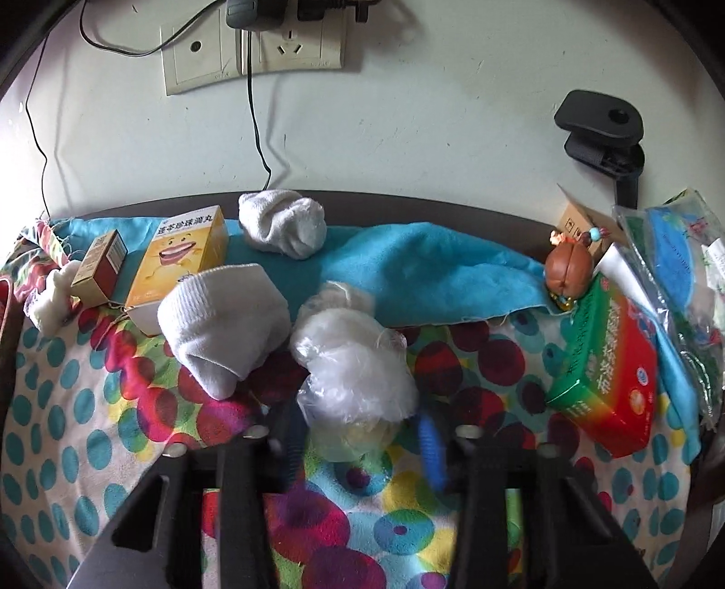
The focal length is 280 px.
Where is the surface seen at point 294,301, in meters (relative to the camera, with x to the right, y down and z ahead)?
(-0.038, -0.004, 0.158)

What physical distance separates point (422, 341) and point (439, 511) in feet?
0.281

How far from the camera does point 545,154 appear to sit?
0.646 ft

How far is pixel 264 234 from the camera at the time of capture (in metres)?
0.157

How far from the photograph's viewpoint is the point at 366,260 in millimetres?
161

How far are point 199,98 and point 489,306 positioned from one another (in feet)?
0.976

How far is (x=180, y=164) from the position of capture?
0.724 feet

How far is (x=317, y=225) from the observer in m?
0.163

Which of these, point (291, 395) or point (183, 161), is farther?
point (183, 161)

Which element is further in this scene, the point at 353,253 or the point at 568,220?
the point at 568,220

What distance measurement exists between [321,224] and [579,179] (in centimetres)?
27.5

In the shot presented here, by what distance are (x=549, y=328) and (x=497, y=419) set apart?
0.080 metres

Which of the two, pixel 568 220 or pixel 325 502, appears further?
pixel 568 220

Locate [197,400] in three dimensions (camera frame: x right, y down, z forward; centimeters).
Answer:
(-8.1, 4.6, 11.6)

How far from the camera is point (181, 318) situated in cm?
9.2

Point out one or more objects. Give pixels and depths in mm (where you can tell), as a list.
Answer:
- folded white sock [222,326]: 96 mm
- small brown box [100,265]
- green-and-red box [607,363]
- brown figurine [569,267]: 148 mm
- balled sock [283,224]: 155 mm
- yellow box [181,258]: 137 mm

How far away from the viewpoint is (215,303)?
96mm

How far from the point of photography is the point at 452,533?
84 millimetres
